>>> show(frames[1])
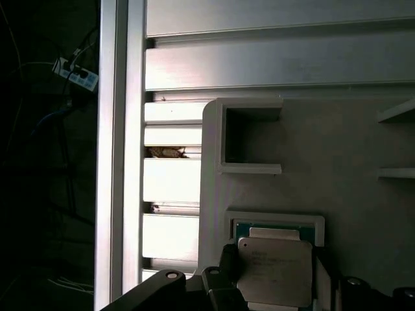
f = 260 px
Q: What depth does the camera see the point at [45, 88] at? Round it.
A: about 43 in
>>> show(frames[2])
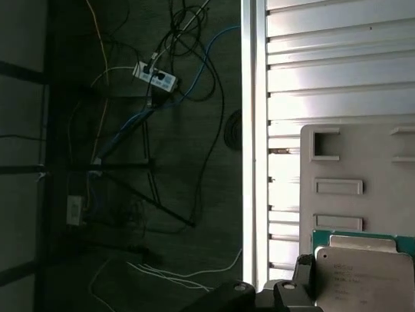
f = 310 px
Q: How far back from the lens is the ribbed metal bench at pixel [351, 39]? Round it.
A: about 15 in
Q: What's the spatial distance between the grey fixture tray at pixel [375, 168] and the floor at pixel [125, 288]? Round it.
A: about 55 in
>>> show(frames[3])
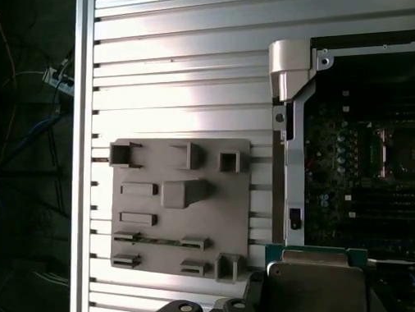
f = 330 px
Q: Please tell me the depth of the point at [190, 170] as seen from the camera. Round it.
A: about 16 in
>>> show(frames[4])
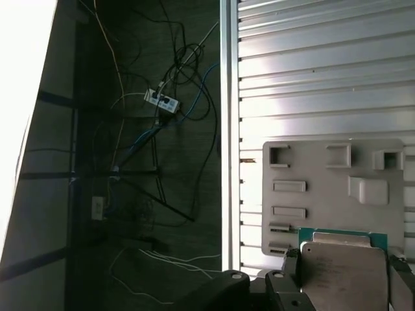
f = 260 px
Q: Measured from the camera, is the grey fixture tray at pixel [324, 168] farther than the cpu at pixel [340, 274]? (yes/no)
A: yes
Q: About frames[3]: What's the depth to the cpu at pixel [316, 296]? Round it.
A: about 5 in
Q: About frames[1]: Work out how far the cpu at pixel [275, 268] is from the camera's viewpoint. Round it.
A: about 5 in
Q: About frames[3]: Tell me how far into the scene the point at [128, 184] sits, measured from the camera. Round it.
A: about 17 in
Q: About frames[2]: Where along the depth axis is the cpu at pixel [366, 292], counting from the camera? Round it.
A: about 5 in
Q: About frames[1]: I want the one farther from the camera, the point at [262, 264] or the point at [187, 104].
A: the point at [187, 104]
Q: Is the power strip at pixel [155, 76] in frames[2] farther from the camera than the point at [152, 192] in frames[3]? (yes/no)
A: yes
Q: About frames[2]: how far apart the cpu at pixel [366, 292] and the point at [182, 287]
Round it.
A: about 52 in
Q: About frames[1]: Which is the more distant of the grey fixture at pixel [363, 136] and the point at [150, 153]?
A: the point at [150, 153]
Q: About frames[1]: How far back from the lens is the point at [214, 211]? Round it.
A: about 6 in
